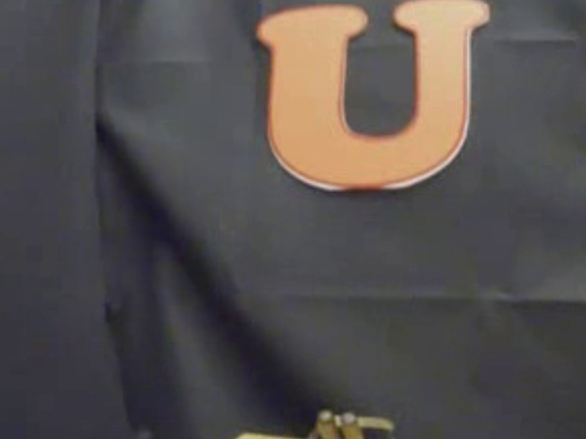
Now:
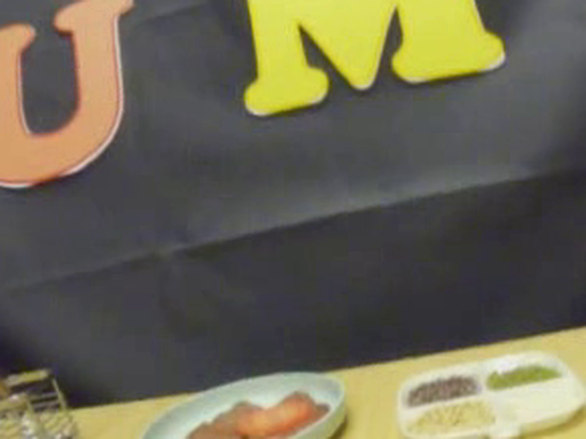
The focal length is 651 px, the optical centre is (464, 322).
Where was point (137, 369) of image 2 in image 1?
[424, 415]
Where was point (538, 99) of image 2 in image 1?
out of view
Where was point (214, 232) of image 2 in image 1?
[550, 292]
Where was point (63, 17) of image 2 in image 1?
[405, 12]
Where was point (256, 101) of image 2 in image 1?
out of view
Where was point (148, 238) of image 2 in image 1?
[472, 282]
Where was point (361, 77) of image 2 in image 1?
out of view
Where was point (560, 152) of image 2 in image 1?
out of view
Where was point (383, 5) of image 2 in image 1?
out of view
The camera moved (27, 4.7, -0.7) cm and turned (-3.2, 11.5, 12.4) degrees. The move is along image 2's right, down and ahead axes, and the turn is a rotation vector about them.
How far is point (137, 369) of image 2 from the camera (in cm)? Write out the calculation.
Same point in image 1: (424, 415)
Lens distortion: too large to triangulate
Estimated depth ~ 86.6 cm
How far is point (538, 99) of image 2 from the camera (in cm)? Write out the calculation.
Same point in image 1: out of view, so can't triangulate
Estimated depth ~ 82.7 cm
